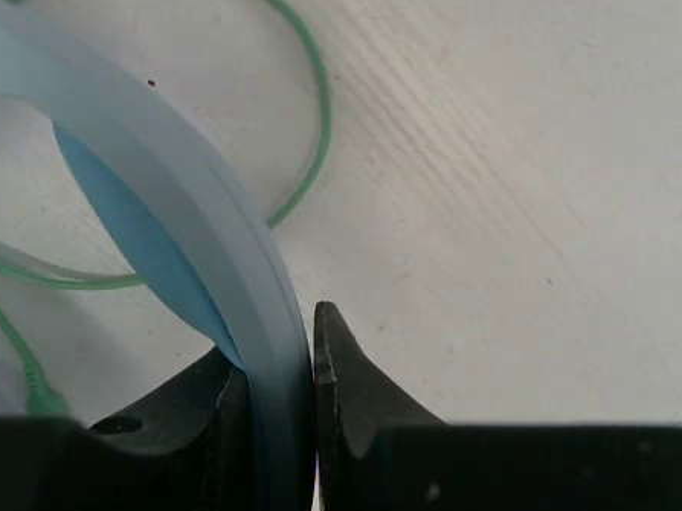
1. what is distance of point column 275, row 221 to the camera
Roughly 0.223 metres from the viewpoint.
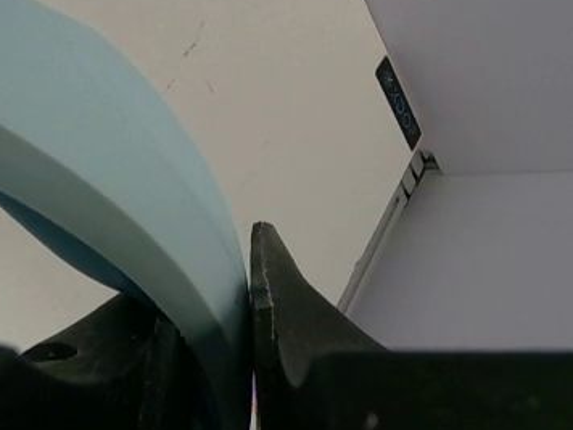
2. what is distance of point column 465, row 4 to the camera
Roughly 0.590 metres from the viewpoint.
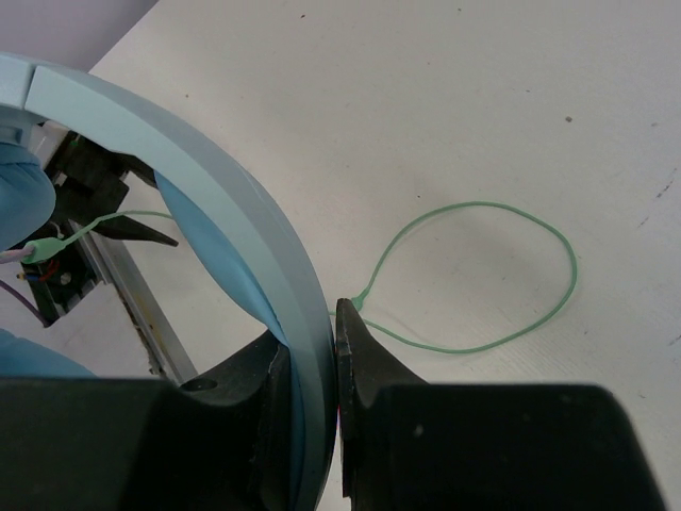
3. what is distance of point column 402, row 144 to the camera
Roughly 0.482 metres from the viewpoint.
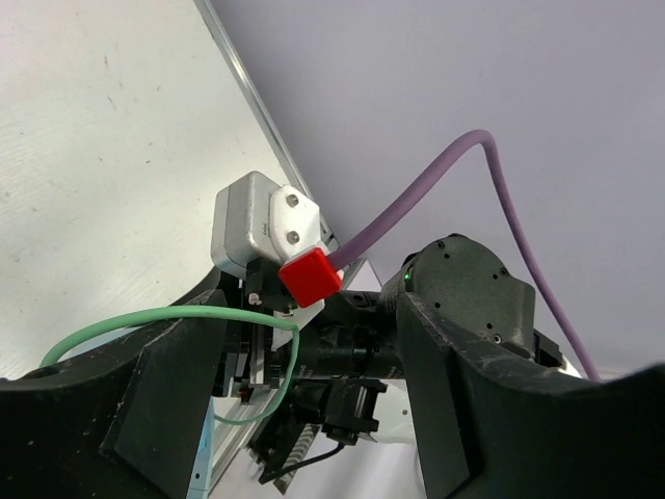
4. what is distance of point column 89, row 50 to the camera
Roughly 0.415 metres from the viewpoint.
